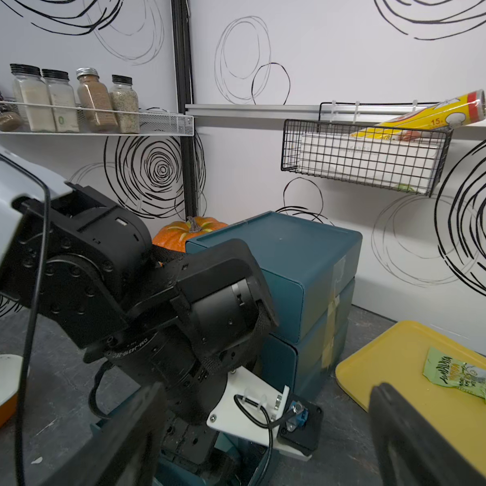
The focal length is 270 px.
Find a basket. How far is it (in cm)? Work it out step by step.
Position in the image: (397, 160)
Edges: (282, 152), (443, 163)
Size in pixels = √((443 - 282)² + (163 - 152)²) = 161 px
Real size ≈ 26.4 cm
Distance from the camera = focal length · real size / size in pixels = 270 · 26.4 / 161 = 44.3 cm
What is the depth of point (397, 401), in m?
0.082
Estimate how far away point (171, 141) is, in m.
0.865
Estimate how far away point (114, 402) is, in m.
0.403
